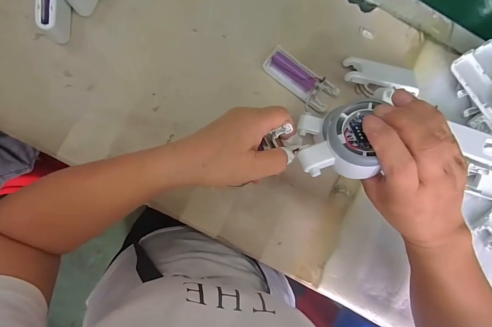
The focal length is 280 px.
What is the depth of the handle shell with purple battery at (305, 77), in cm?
38.3
